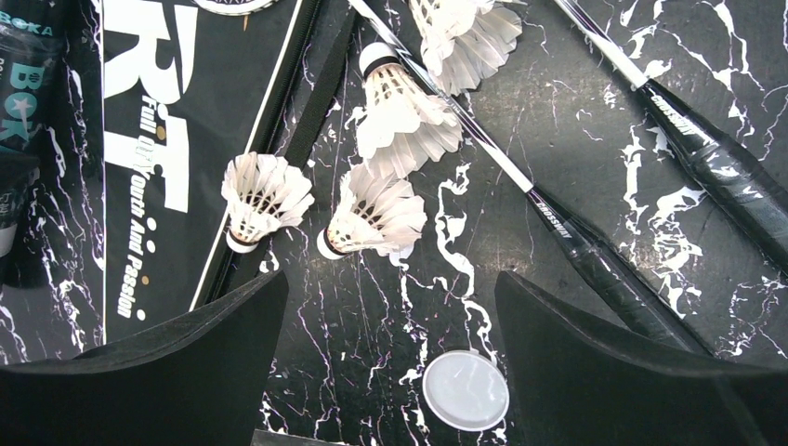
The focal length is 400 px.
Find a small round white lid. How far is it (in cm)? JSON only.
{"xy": [465, 390], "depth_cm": 31.2}
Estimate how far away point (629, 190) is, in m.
0.246
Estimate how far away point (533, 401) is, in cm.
10.9
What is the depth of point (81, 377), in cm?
5.2
